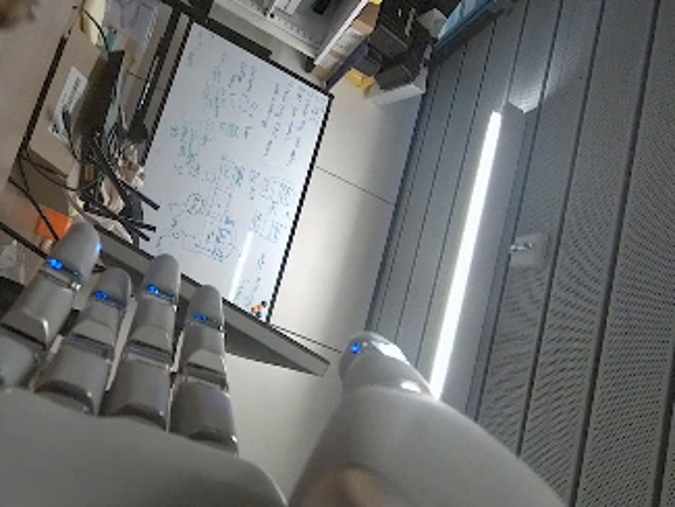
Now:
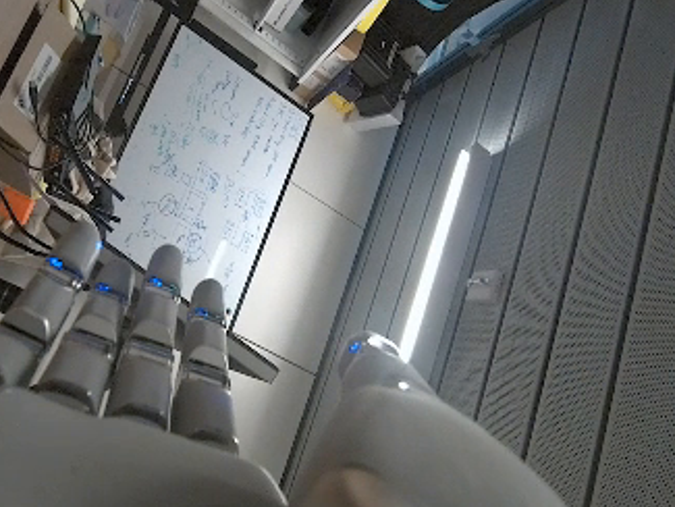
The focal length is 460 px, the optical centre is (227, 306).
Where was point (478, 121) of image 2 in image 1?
[508, 80]
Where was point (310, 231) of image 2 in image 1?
[339, 214]
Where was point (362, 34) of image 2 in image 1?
[377, 5]
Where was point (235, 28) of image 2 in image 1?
[246, 17]
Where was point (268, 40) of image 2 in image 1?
[281, 25]
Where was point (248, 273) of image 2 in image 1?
[280, 262]
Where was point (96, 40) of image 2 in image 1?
[120, 56]
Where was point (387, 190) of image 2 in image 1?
[415, 162]
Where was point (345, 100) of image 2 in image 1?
[364, 75]
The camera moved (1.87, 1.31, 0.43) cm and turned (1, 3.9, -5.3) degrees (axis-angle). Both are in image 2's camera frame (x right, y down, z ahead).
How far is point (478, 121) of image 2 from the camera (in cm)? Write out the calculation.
Same point in image 1: (508, 80)
Lens distortion: small, but non-square pixels can throw off triangulation
Estimated depth ≈ 221.5 cm
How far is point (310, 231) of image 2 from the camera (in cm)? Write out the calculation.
Same point in image 1: (339, 214)
Lens distortion: small, but non-square pixels can throw off triangulation
Estimated depth ≈ 254.6 cm
